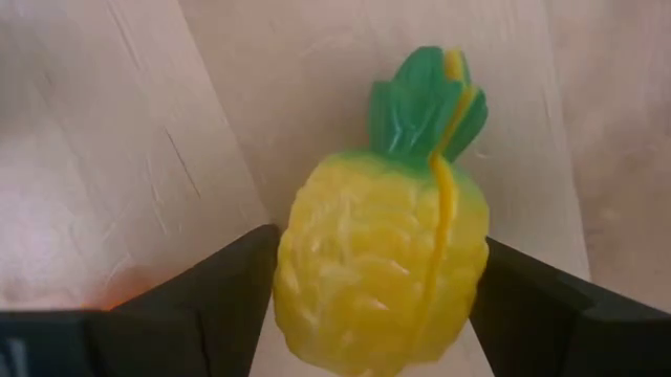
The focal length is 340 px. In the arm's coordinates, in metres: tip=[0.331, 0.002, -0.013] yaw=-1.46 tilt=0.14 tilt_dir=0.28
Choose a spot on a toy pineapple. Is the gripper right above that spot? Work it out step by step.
Toy pineapple: pixel (381, 265)
Going straight down, the gripper lands at: (367, 243)
Offset right in the image ≈ 0.000 m
Offset up in the image ≈ 0.011 m, after correcting for the viewing angle (in raw pixels, the point is below the landing spot)
Image right, in the arm's axes = (cos(yaw), sin(yaw)) = (cos(-1.46), sin(-1.46)) = (0.111, -0.994)
Image up, in the arm's axes = (-sin(yaw), cos(yaw)) = (0.994, 0.111)
Move = offset right × image right + offset up × image up = 0.000 × (0.111, -0.994) + 0.011 × (0.994, 0.111) = (0.011, 0.001) m
Goal = tip + move = (0.331, 0.002) + (0.011, 0.001) = (0.342, 0.003) m
Distance to move = √(0.011² + 0.001²) = 0.011 m
Lined up (within 0.02 m)? 0.011 < 0.02, so yes
